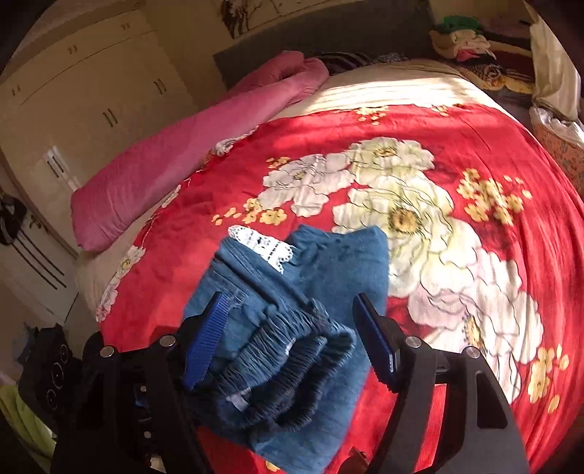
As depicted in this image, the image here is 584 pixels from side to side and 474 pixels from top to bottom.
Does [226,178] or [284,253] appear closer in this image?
[284,253]

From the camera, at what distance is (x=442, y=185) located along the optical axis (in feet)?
0.787

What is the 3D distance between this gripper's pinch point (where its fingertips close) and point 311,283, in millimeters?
75

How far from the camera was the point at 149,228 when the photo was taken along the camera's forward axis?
1.633 feet

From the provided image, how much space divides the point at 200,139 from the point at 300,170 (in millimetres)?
483

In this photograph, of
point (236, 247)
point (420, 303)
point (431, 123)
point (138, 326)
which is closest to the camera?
point (420, 303)

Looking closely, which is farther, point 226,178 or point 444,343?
point 226,178

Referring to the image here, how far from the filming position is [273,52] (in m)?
1.520

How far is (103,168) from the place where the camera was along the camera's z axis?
1.915 ft

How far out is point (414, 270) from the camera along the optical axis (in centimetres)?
18.6

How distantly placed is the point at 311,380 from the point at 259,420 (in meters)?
0.048

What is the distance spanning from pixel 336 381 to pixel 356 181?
260mm

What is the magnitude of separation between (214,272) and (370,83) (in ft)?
3.210

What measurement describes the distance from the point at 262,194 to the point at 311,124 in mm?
291

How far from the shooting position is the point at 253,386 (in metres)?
0.128

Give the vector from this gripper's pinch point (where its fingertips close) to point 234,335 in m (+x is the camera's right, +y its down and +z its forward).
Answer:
(-0.043, 0.036, 0.025)

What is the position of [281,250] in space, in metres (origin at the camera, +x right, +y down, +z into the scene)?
(-0.008, 0.010, 0.228)

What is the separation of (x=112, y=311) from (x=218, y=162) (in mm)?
485

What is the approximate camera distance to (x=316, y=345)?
14.1cm

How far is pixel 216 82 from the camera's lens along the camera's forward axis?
2.091 m

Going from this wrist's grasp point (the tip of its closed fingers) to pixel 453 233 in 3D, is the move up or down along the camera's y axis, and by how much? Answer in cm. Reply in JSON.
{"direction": "up", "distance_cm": 4.3}

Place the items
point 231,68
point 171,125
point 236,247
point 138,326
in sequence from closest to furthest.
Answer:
point 236,247, point 138,326, point 171,125, point 231,68

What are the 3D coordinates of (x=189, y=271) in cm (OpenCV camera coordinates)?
(-15.5, 4.8, 31.8)

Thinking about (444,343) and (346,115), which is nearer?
(444,343)

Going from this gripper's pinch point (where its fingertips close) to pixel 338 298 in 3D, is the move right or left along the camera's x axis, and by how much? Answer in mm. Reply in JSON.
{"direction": "right", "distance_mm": 40}

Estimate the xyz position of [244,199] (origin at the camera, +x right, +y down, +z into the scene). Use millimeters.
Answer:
(-80, -72, 386)

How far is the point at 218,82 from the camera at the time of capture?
2093 millimetres
